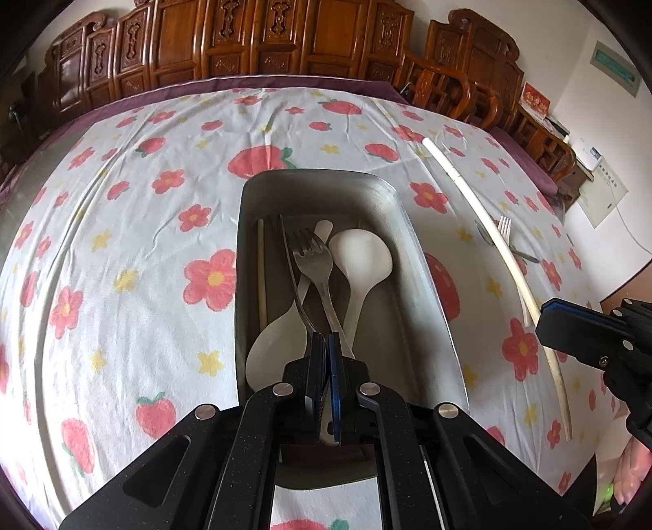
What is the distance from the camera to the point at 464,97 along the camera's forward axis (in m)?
0.52

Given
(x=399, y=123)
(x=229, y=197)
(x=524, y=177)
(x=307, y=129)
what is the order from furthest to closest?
(x=524, y=177) → (x=399, y=123) → (x=307, y=129) → (x=229, y=197)

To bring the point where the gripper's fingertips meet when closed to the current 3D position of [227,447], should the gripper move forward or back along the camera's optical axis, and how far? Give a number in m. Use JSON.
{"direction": "back", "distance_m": 0.069}

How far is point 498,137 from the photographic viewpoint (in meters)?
0.83

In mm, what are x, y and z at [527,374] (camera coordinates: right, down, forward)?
(210, 101, 184)

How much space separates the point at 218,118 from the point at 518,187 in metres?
0.59

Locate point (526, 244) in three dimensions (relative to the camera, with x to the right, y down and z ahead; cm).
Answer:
(30.6, -5.1, 28.9)

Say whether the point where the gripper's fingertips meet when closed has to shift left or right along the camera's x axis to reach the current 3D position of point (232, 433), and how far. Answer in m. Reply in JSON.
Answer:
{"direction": "left", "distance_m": 0.029}

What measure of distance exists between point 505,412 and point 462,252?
0.576 feet

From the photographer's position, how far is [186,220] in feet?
0.69

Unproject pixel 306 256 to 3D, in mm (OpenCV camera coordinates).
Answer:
(-14, -15, 184)

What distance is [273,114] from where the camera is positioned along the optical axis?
13.49 inches

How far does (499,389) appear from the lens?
0.569 feet

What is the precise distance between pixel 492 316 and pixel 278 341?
0.684 feet

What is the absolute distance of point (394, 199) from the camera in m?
0.19

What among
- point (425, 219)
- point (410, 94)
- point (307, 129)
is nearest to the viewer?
point (425, 219)

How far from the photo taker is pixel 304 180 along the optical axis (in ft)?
0.64

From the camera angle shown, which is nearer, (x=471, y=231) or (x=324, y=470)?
(x=324, y=470)

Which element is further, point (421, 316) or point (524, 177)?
point (524, 177)

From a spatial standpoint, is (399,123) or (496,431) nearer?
(496,431)

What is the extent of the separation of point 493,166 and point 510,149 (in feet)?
2.20

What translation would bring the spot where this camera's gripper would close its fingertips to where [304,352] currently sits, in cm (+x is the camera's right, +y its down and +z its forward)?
(-1.3, 1.2, 2.3)

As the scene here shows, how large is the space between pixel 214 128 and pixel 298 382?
0.38 meters

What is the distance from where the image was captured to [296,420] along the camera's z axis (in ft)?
0.23

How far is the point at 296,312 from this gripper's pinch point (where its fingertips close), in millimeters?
47

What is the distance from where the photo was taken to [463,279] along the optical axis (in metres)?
0.23

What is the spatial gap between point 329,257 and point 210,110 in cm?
37.9
